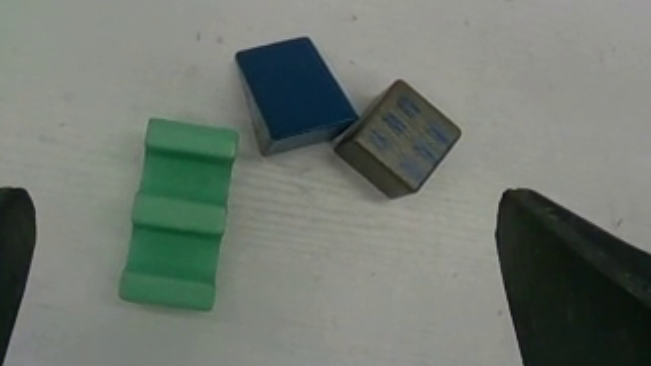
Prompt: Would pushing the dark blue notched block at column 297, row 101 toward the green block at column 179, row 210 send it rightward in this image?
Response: no

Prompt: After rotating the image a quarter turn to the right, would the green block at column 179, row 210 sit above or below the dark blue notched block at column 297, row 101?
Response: above

